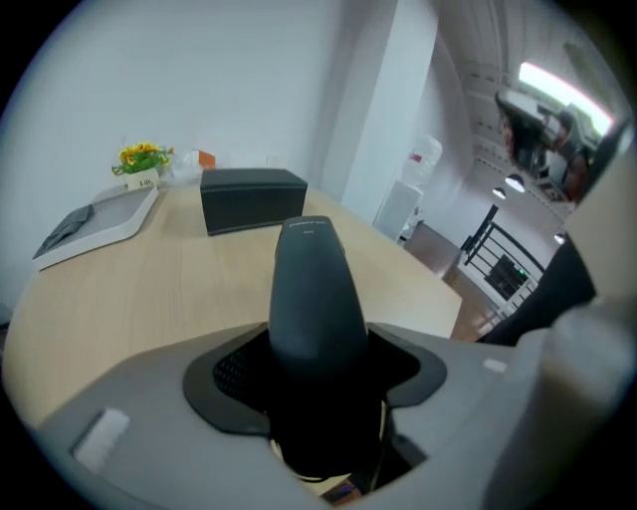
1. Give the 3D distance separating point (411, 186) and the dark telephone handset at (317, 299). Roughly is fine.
Just about 157 cm.
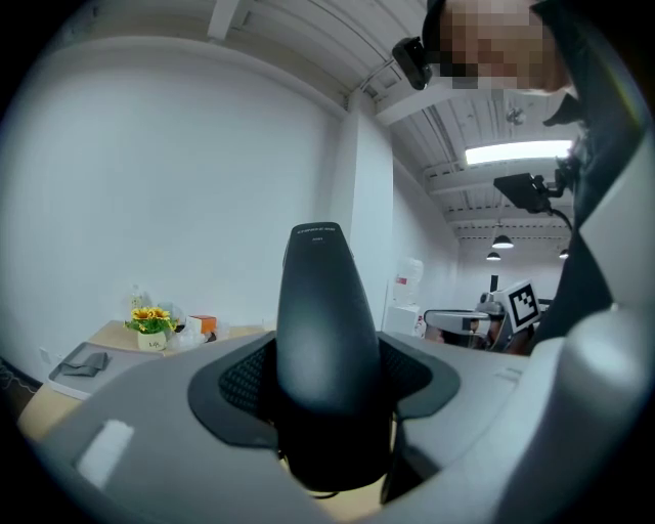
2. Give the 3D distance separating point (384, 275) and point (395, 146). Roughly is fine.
Just about 185 cm.
